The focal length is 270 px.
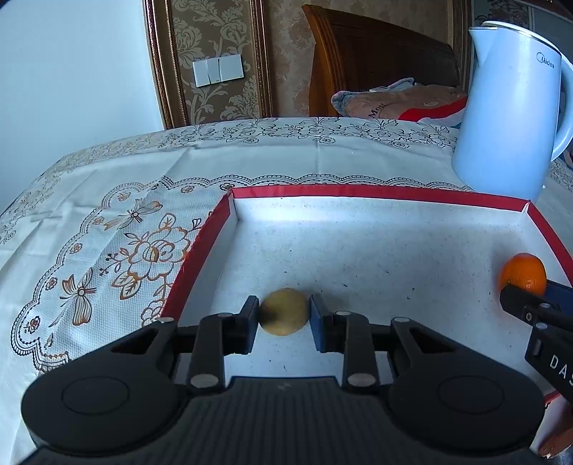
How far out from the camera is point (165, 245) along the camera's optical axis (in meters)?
0.233

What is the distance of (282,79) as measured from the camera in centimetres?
95.9

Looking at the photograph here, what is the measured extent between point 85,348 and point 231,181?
0.788 ft

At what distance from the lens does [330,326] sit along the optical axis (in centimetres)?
10.4

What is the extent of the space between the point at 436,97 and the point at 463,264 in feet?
4.415

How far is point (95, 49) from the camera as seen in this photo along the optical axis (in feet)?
1.655

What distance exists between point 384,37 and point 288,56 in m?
0.621

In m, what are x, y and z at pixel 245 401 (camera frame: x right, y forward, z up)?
(-0.009, 0.052, -0.037)

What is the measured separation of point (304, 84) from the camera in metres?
1.031

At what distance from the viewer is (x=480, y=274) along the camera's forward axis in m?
0.176

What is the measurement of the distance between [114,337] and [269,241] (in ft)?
0.485

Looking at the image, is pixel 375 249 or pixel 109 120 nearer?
pixel 375 249

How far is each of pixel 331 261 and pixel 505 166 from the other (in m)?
0.261

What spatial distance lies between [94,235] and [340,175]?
0.301m

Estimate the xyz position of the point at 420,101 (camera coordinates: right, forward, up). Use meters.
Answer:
(0.629, 1.001, 0.628)

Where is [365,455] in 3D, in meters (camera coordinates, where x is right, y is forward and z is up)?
(0.015, 0.036, -0.041)

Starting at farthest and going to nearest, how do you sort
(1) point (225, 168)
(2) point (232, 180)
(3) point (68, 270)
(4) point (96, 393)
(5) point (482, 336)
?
(1) point (225, 168) > (2) point (232, 180) > (3) point (68, 270) > (5) point (482, 336) > (4) point (96, 393)

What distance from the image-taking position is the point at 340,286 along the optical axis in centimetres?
18.6

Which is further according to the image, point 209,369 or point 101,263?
point 101,263

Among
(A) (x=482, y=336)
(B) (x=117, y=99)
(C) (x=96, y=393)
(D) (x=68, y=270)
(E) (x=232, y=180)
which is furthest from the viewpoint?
(B) (x=117, y=99)

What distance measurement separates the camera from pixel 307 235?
0.226 m

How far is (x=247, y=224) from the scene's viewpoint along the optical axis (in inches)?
9.53

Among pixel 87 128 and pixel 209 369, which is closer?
pixel 209 369
